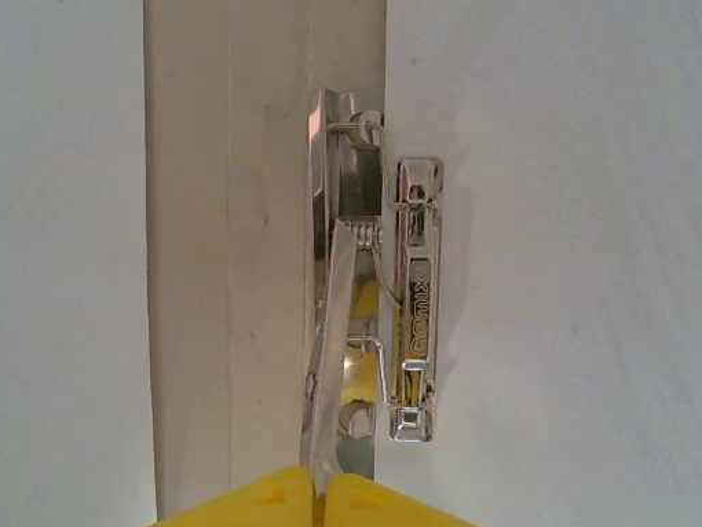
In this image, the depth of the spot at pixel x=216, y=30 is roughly 12.6 centimetres.
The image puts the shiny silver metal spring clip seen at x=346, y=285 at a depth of 12.3 centimetres.
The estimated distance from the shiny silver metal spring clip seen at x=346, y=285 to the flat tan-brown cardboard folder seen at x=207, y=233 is 3.7 centimetres.
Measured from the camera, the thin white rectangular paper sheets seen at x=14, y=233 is 13.2 centimetres away.
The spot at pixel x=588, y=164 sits 12.9 centimetres from the camera.
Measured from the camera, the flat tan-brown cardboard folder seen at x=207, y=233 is 13.1 centimetres away.
